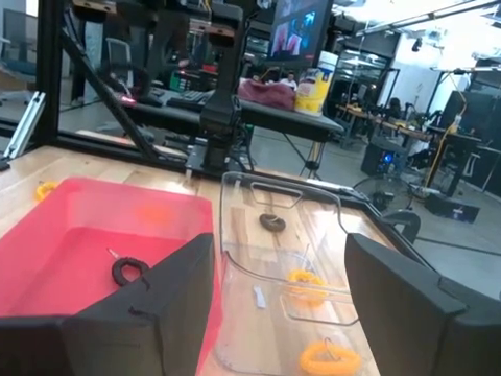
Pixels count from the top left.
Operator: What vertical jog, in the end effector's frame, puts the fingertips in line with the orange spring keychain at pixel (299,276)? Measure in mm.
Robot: down 213
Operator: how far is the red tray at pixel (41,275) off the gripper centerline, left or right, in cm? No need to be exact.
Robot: left 23
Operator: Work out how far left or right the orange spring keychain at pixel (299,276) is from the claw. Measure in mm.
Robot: right 50
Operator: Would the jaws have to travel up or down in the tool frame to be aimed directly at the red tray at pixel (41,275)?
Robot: down
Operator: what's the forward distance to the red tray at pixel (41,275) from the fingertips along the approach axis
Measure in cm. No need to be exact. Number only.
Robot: 20
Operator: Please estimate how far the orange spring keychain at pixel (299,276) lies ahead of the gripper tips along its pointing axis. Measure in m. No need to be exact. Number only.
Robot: 0.29
